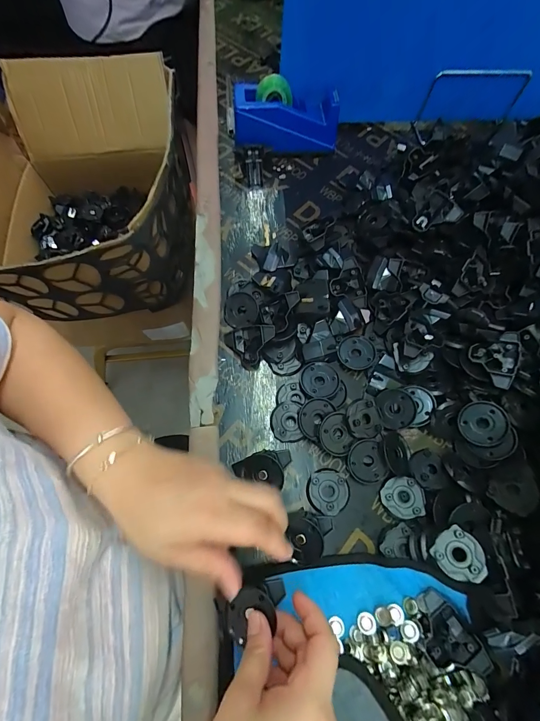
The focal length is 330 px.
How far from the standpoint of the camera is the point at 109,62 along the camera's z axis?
22.89 inches

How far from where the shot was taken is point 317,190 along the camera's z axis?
47.2 cm

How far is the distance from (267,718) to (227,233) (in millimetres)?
455

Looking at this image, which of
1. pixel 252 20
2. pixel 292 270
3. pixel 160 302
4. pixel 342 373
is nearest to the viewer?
pixel 342 373

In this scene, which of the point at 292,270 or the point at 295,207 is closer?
the point at 292,270

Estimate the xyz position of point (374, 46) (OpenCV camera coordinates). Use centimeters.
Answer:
(13.8, -41.4, 43.7)

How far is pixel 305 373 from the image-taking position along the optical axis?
0.370 meters

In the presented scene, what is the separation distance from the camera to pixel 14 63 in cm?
59.1

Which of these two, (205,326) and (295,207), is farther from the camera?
(295,207)

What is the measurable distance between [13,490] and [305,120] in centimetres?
52.7

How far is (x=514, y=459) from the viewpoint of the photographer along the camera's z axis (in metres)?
0.321

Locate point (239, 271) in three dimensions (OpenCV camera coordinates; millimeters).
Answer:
(-39, -113, 419)

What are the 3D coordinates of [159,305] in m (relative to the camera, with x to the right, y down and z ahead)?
(-0.183, -0.091, 0.545)

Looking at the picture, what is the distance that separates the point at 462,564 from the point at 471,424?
12.6cm

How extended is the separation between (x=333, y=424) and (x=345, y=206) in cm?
29.3

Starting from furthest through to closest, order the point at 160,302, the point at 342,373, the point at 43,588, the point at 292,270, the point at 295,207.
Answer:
the point at 160,302 → the point at 295,207 → the point at 292,270 → the point at 342,373 → the point at 43,588

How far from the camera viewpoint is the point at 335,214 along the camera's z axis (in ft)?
1.477

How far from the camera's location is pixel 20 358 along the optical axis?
28.3 centimetres

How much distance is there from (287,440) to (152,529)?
161mm

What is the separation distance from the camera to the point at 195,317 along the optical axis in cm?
39.3

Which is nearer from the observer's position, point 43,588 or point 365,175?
point 43,588

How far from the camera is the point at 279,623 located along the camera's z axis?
259mm

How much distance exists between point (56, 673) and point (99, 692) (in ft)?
0.144
